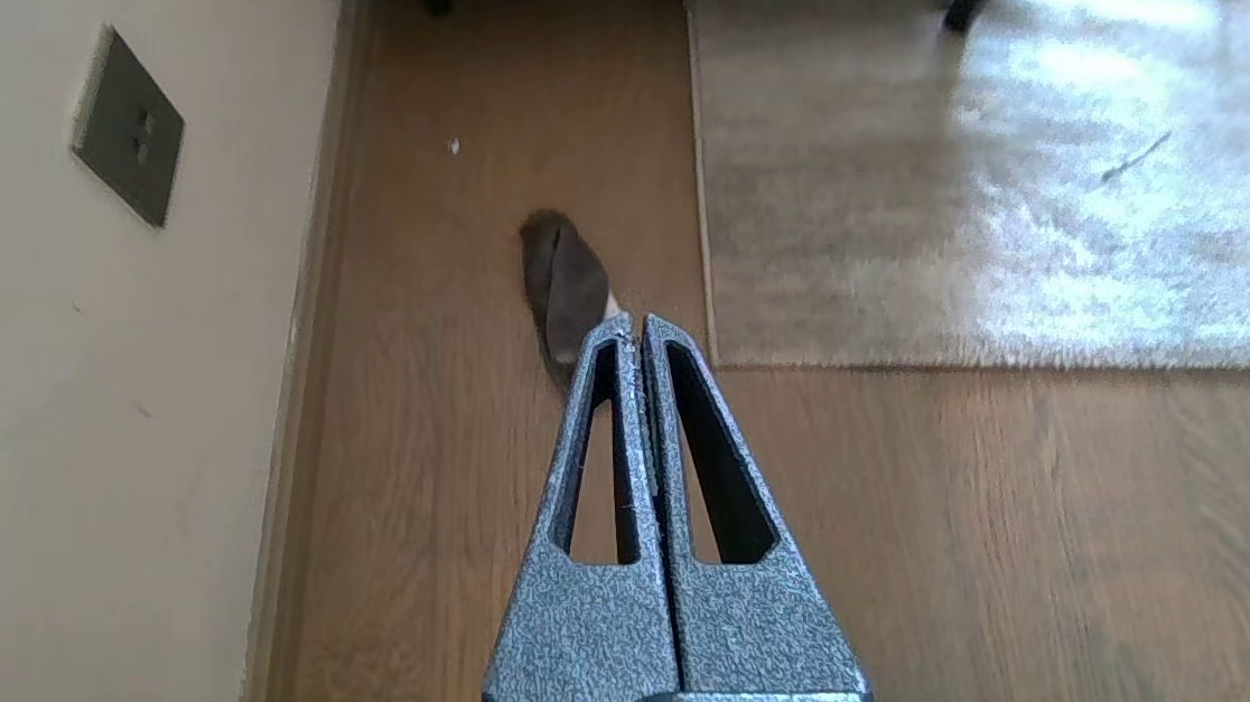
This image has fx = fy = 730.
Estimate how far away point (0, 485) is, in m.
0.34
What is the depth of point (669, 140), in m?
0.86
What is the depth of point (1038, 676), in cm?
67.1
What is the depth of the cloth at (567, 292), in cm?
76.4
